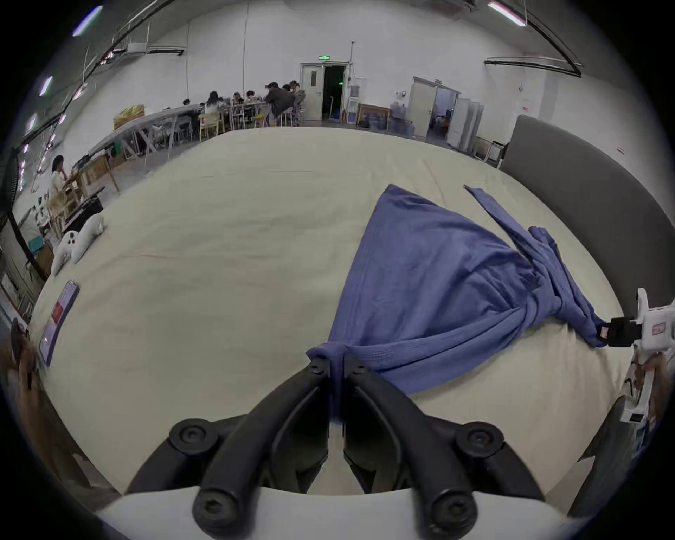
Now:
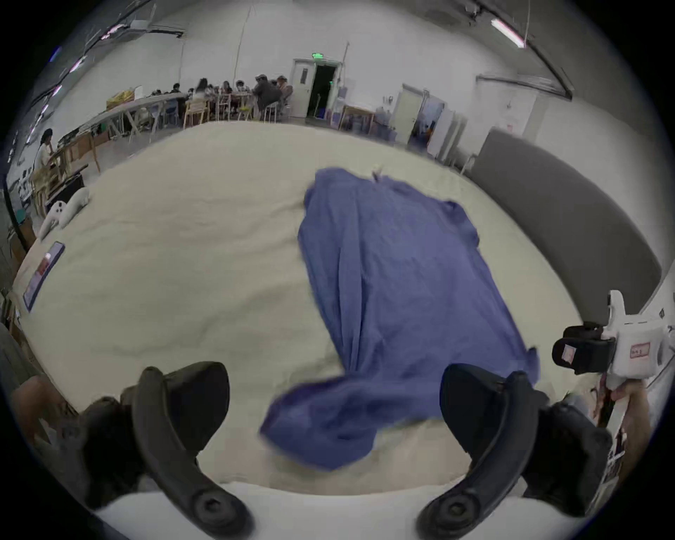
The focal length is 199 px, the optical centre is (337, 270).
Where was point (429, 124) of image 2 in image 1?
[445, 114]
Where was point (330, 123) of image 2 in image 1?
[347, 123]
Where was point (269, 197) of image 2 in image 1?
[337, 214]
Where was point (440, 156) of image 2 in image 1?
[461, 146]
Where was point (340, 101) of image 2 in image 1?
[354, 100]
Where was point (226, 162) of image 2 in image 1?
[265, 171]
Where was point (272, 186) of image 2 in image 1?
[334, 199]
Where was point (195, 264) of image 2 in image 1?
[271, 323]
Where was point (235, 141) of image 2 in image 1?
[267, 148]
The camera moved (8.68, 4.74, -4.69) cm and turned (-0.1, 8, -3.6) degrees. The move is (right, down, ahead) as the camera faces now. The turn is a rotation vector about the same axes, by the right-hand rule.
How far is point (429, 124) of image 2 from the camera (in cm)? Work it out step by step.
In image 1: (445, 114)
Lens distortion: too large to triangulate
Estimated depth ≈ 580.9 cm
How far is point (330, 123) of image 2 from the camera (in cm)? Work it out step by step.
In image 1: (347, 123)
Lens distortion: too large to triangulate
Estimated depth ≈ 527.1 cm
